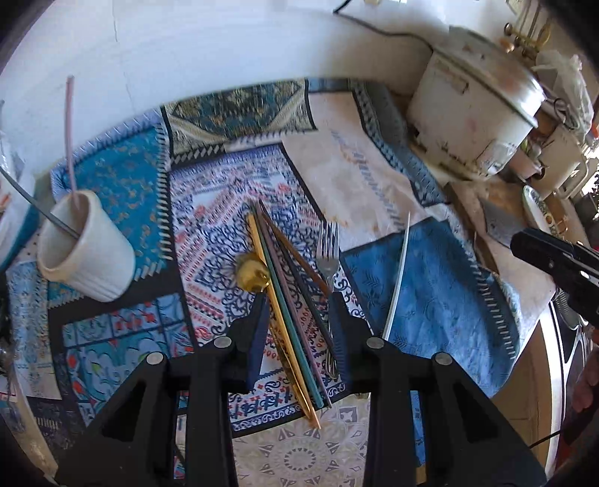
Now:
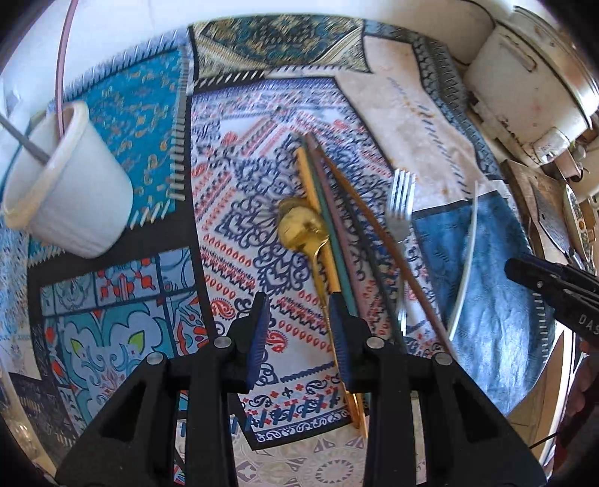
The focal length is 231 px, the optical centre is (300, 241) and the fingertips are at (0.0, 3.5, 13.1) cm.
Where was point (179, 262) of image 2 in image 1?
[171, 303]
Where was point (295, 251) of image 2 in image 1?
[249, 291]
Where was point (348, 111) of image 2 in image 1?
[289, 175]
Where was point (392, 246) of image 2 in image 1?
[322, 281]
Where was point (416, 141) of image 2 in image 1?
[350, 188]
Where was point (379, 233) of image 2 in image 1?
[310, 273]
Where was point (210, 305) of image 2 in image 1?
[194, 331]
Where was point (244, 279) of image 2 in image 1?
[216, 313]
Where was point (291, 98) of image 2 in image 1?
[245, 169]
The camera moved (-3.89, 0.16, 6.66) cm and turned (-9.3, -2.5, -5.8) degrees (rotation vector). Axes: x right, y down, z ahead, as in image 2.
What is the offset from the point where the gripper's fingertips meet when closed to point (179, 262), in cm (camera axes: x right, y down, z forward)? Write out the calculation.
Same point in image 1: (171, 303)
Lens distortion: too large to triangulate
Estimated depth ≈ 14.1 cm
Right of the camera ≈ -8.2 cm
Down from the camera ≈ 1.4 cm
Offset = (right, down, depth) - fingertips = (-8.2, 1.4, 14.1) - (0.0, 3.5, 13.1) = (-8.2, -2.1, 1.0) cm
Between the fingers? no
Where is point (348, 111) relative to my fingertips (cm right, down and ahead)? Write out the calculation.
Same point in image 1: (289, 175)
Lens distortion: too large to triangulate
Estimated depth ≈ 20.8 cm
Right of the camera ≈ 5.0 cm
Down from the camera ≈ -13.4 cm
Offset = (right, down, depth) - fingertips = (5.0, -13.4, 20.8) - (0.0, 3.5, 13.1) = (5.0, -16.9, 7.7) cm
Between the fingers? no
